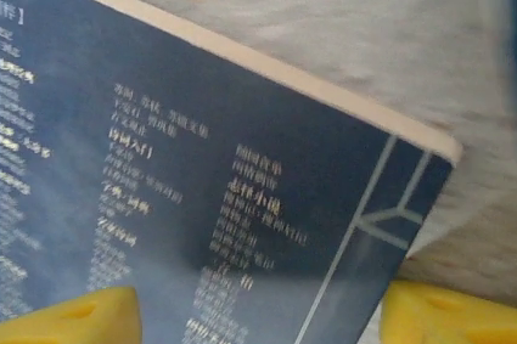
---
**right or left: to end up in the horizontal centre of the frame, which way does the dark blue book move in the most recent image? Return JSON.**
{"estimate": "right"}

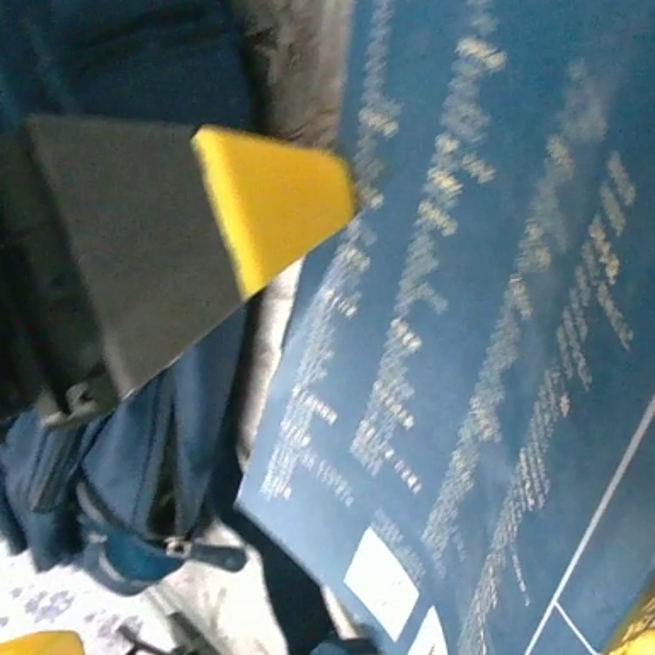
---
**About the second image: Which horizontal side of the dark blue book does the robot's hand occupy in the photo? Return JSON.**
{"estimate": "left"}

